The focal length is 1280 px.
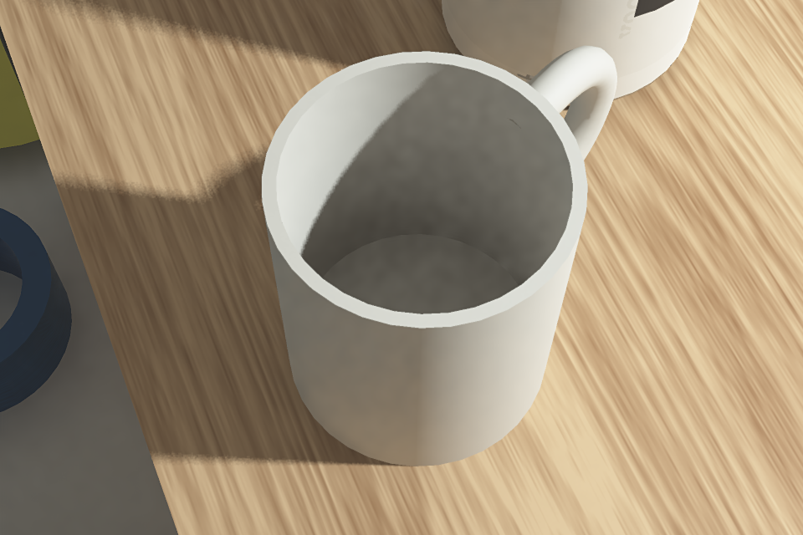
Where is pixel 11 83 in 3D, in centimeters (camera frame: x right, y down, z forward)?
(-23.6, -11.1, 77.2)

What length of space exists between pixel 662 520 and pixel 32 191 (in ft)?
1.72

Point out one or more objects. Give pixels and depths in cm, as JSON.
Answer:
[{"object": "mug", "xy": [429, 234], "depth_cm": 34.2}]

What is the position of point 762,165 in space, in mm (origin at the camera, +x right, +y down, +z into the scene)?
(101, -29, 358)

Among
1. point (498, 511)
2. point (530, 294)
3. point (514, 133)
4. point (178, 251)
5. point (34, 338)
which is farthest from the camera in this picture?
point (34, 338)

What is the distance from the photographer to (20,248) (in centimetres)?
66.7

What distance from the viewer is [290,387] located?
0.33 meters

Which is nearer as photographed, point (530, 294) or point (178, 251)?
point (530, 294)

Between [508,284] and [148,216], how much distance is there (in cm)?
10.0

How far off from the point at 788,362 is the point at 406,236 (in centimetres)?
10.5

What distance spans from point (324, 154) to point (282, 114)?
0.08 meters

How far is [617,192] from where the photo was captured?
35.4 centimetres

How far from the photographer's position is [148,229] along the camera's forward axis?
1.139 feet

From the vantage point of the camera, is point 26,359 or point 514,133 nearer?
point 514,133

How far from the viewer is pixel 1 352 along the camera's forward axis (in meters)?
0.64

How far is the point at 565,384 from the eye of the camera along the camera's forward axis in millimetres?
326

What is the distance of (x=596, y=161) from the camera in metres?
0.36

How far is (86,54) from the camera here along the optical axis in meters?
0.38
